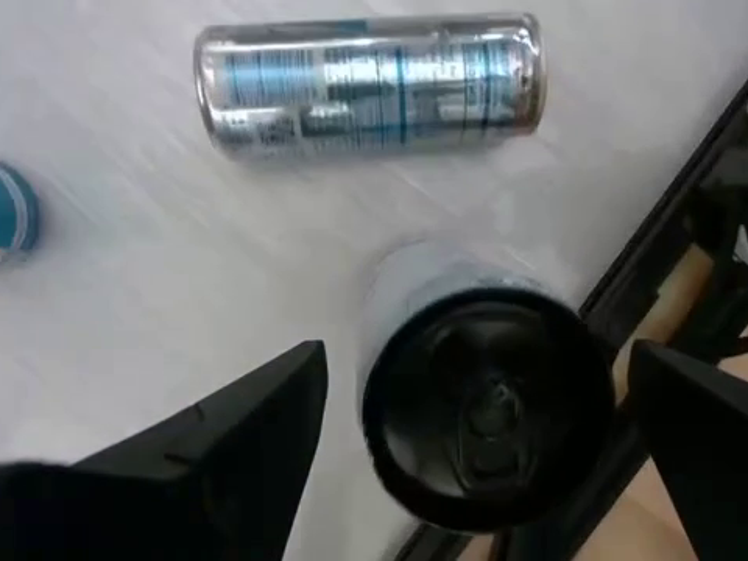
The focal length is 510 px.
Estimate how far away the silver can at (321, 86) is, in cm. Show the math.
True size ~ 13.8 cm
Endpoints: (197, 93), (544, 75)
Apparent size = sqrt((544 - 197)**2 + (93 - 75)**2) = 347 px
Depth = focal length * true size / apparent size = 510 * 13.8 / 347 = 20.3 cm
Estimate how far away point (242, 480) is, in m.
0.065
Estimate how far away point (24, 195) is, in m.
0.218
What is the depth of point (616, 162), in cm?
26.6
